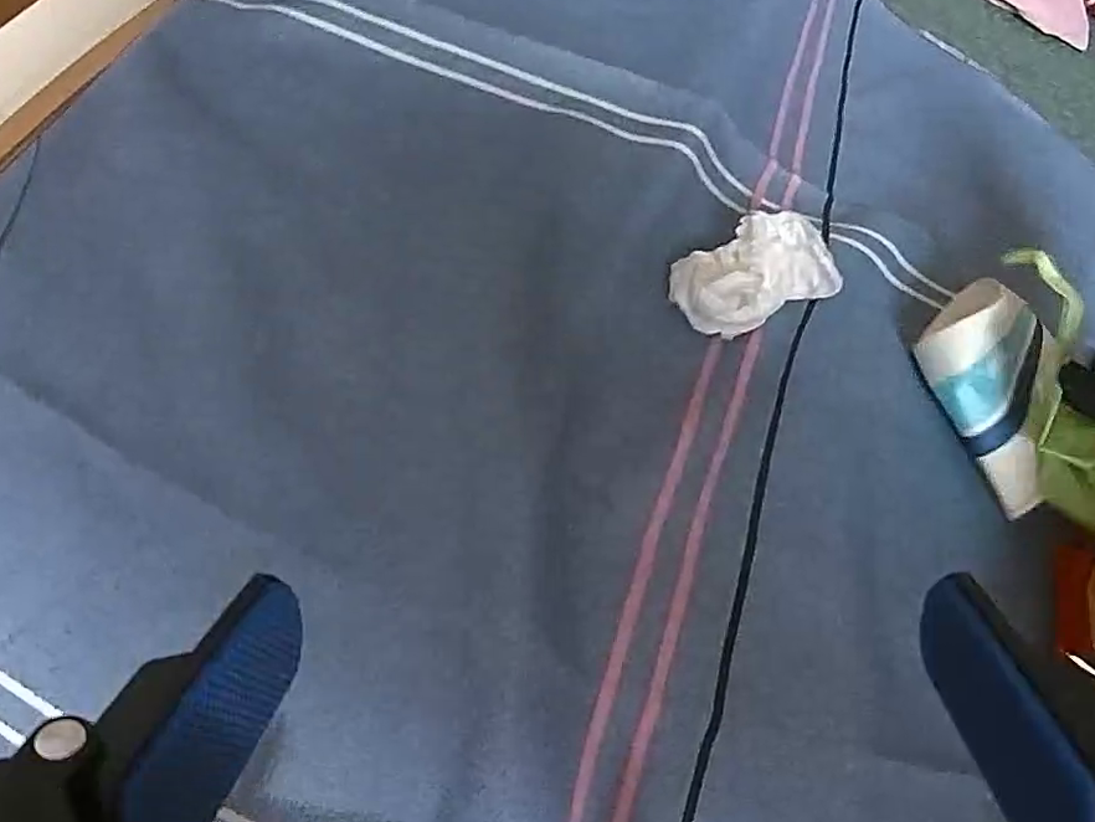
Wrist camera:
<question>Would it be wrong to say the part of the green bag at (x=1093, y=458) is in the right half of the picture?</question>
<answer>no</answer>
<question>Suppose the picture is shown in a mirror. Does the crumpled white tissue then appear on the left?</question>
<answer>yes</answer>
